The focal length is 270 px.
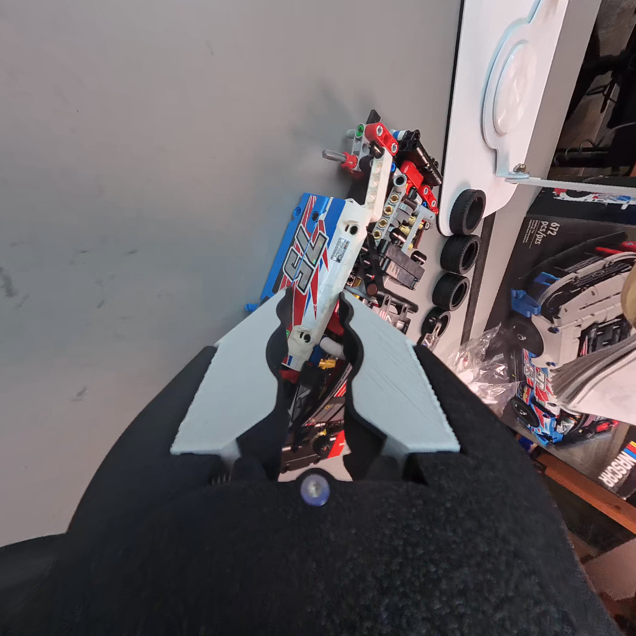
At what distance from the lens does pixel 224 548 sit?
1.74 inches

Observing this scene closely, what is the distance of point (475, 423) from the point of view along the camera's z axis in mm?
68

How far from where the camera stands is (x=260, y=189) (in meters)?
0.147

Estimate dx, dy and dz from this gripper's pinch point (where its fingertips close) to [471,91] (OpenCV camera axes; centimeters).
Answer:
(12.4, -16.7, 6.2)

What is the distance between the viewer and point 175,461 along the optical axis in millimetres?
60

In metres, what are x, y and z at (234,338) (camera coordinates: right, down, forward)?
(-0.031, 0.007, 0.098)

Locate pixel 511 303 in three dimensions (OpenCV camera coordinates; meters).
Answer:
(0.328, -0.024, 0.451)

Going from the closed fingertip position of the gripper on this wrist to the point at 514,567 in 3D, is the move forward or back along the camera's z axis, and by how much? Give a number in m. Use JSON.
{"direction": "back", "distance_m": 0.110}

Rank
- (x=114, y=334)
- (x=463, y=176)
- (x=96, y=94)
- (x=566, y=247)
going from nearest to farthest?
1. (x=96, y=94)
2. (x=114, y=334)
3. (x=463, y=176)
4. (x=566, y=247)

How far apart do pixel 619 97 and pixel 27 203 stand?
7.089ft

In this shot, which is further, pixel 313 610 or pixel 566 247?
pixel 566 247

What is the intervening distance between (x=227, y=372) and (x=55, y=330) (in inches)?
3.68

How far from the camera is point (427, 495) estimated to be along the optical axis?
5.1 cm

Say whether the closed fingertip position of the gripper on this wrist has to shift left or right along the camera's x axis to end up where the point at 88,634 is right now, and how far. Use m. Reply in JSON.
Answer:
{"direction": "left", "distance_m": 0.031}

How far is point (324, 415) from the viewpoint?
161mm

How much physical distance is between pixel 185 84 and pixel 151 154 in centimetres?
3.2

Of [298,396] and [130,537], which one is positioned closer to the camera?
[130,537]

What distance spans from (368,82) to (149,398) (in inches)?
8.96

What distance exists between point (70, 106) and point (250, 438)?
13.0 cm

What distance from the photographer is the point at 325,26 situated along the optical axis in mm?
134

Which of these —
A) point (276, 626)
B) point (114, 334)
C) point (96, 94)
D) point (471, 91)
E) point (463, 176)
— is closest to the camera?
point (276, 626)

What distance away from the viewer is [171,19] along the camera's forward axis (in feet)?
0.332

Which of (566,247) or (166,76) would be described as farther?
(566,247)

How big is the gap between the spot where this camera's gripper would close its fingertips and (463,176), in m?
0.211

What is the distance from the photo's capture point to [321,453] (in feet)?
0.594

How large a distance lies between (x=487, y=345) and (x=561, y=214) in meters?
0.231

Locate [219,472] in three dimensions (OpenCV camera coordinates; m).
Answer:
(-0.022, 0.035, 0.061)
